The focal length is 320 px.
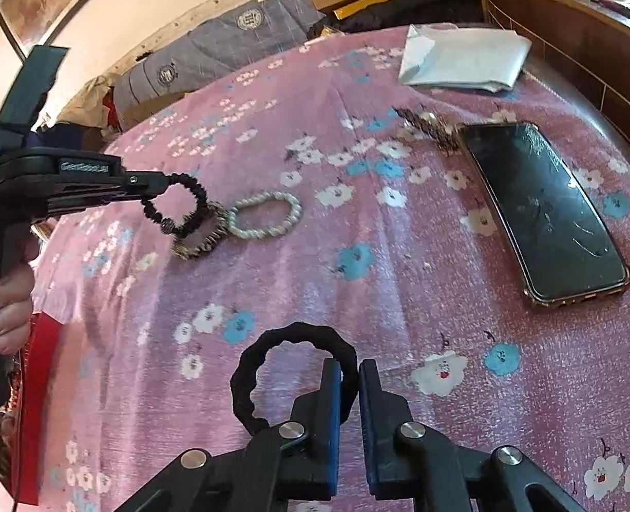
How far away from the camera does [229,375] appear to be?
17.5cm

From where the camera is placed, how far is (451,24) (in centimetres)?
38.7

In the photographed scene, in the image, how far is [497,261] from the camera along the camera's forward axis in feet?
0.513

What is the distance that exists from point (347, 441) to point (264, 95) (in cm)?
43.4

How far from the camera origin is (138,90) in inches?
59.28

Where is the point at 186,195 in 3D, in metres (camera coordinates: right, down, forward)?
(-0.138, -0.067, 0.316)

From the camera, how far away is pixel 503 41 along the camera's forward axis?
0.965 feet

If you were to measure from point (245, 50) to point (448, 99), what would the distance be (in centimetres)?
141.7

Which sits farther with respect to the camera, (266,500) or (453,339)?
(453,339)

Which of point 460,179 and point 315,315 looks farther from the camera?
point 460,179

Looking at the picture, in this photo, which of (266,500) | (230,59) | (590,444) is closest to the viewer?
(266,500)

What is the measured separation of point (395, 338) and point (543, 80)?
0.324m

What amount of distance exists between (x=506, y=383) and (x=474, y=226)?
0.096 meters

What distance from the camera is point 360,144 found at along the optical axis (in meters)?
0.258

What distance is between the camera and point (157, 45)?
4.846ft

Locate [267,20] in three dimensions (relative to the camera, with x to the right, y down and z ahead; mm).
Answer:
(-251, -1119, 1180)

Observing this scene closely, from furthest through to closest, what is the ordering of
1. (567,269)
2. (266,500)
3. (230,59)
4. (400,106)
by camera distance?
(230,59)
(400,106)
(567,269)
(266,500)

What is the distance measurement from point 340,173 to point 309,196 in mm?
31

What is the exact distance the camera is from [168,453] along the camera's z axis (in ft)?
0.515

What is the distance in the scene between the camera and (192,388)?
179 millimetres

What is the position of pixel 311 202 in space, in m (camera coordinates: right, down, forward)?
(-0.003, -0.040, 0.235)

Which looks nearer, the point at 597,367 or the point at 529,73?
the point at 597,367

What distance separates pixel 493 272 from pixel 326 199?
0.419 feet
